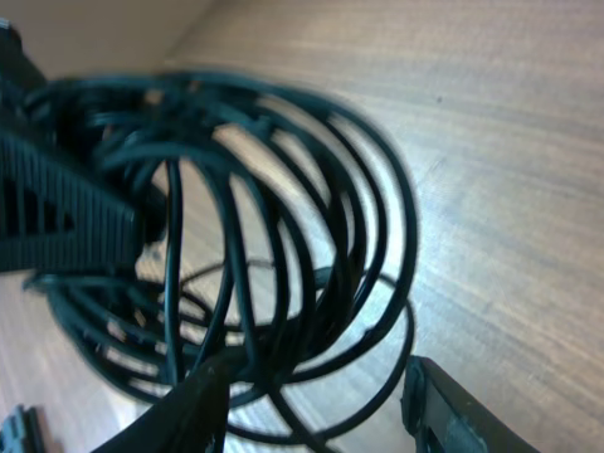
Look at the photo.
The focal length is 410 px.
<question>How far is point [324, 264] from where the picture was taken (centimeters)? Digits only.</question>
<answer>35.3</answer>
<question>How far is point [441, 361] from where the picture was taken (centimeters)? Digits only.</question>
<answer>26.5</answer>
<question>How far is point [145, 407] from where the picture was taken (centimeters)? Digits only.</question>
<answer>37.9</answer>
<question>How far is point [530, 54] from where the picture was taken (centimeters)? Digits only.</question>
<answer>34.6</answer>
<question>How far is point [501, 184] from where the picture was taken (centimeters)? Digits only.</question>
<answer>30.3</answer>
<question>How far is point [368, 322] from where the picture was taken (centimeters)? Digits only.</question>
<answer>30.5</answer>
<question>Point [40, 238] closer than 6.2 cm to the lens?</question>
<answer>no</answer>
